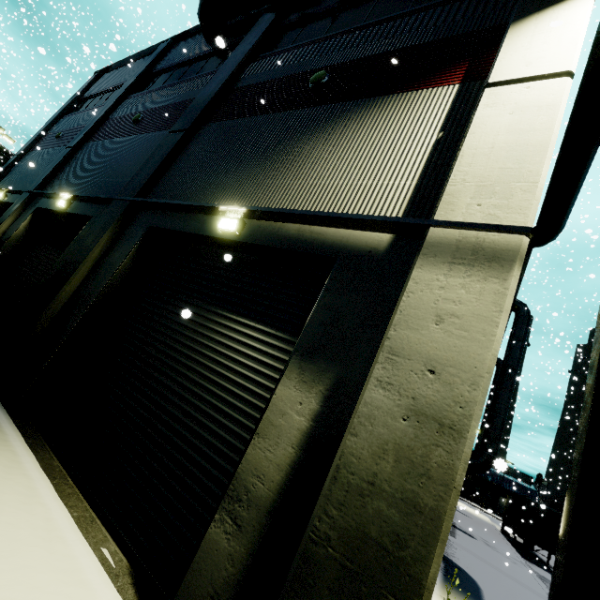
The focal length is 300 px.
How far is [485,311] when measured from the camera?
281cm

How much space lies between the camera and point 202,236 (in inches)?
231

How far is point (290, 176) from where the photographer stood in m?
5.49

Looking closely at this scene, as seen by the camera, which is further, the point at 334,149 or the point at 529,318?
the point at 529,318

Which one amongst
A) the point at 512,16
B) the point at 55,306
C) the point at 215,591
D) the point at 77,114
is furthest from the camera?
the point at 77,114

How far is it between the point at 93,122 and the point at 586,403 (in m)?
17.7

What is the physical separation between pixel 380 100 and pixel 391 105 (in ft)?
1.08

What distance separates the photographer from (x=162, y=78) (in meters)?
13.1

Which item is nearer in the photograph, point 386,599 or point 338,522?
point 386,599

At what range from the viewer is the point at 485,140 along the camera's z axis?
3771 mm

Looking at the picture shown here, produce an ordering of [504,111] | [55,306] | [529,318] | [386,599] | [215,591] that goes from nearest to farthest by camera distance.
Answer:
[386,599]
[215,591]
[504,111]
[55,306]
[529,318]

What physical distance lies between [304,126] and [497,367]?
35912 mm

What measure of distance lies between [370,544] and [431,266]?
8.52 ft

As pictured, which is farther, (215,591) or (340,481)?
(215,591)

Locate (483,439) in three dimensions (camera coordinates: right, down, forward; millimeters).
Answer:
(11923, 9056, 19516)

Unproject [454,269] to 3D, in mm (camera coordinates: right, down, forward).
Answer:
(1610, -318, 3133)

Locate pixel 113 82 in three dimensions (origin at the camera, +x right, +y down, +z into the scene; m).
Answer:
(-10.31, -12.08, 16.62)

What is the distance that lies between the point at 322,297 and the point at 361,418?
63.6 inches

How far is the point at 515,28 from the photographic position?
14.9 ft

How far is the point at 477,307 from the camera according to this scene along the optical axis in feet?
9.38

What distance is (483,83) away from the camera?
456cm

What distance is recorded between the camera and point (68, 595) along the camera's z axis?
9.02 feet

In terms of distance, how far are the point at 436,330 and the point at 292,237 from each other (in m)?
2.61
